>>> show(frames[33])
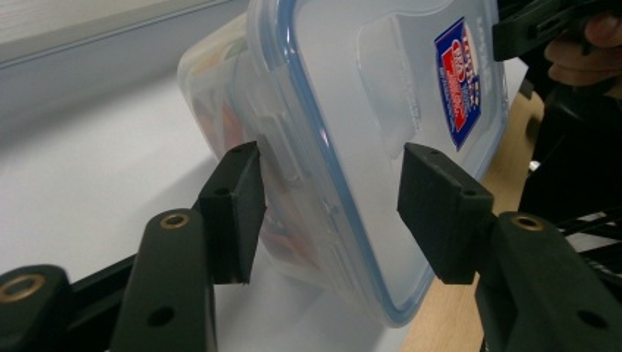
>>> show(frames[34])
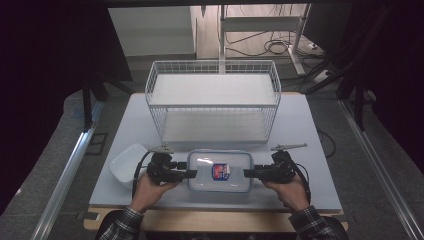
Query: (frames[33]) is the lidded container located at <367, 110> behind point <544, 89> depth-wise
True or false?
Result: False
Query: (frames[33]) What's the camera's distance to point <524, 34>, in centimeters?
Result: 18.3
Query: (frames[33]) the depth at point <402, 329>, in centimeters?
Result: 17.3
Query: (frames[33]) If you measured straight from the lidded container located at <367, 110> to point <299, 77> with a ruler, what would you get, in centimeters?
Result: 4.7
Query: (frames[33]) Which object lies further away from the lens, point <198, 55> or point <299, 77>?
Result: point <198, 55>
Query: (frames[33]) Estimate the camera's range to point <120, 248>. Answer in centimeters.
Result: 13.7
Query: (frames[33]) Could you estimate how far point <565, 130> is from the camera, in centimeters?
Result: 36.1
